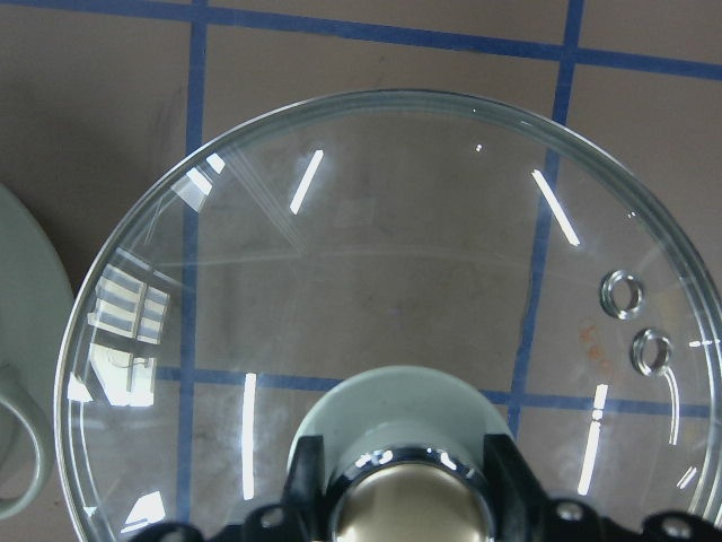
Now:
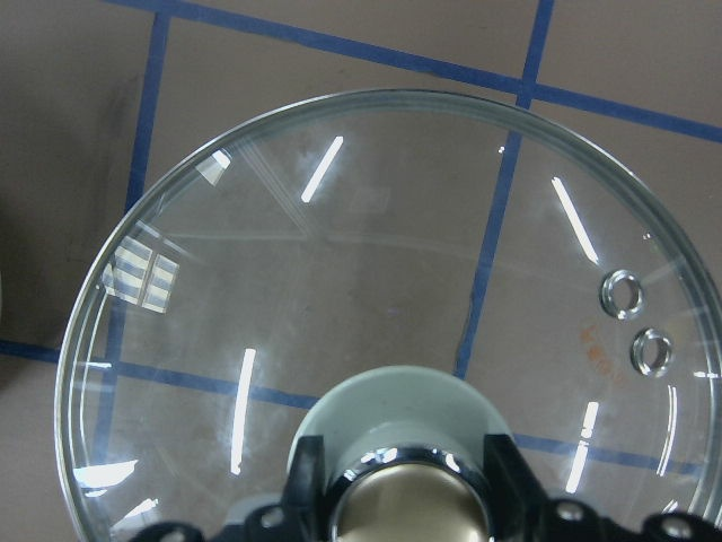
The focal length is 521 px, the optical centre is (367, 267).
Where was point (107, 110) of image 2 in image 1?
[155, 125]
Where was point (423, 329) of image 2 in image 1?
[488, 306]
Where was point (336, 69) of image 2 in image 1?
[376, 57]
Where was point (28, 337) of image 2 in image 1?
hidden
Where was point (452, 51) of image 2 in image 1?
[491, 25]
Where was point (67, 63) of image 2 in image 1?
[110, 84]
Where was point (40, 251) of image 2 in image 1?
hidden
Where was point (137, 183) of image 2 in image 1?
hidden
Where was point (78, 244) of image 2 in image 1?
hidden
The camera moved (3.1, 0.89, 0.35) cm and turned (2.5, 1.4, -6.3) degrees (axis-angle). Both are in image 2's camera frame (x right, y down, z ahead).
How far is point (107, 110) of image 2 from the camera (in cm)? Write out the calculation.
Same point in image 1: (155, 125)
Lens distortion: small
With the camera's turn undone = (155, 125) rotated by (-2.5, -1.4, 6.3) degrees = (158, 125)
Parallax in x = 158 − 107 = 51 px
Pixels from centre = 158 − 367 = -209 px
Depth = (focal length × move right − pixels from centre × move ahead) ÷ parallax = (521 × 3.1 − (-209) × 0.35) ÷ 51 = (1615.1 − (-73.15)) ÷ 51 = 1688.25 ÷ 51 = 33.1 cm
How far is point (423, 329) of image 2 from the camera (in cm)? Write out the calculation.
Same point in image 1: (488, 306)
Lens distortion: small
With the camera's turn undone = (488, 306) rotated by (-2.5, -1.4, 6.3) degrees = (469, 341)
Parallax in x = 469 − 423 = 46 px
Pixels from centre = 469 − 367 = 102 px
Depth = (focal length × move right − pixels from centre × move ahead) ÷ parallax = (521 × 3.1 − 102 × 0.35) ÷ 46 = (1615.1 − 35.7) ÷ 46 = 1579.4 ÷ 46 = 34.3 cm
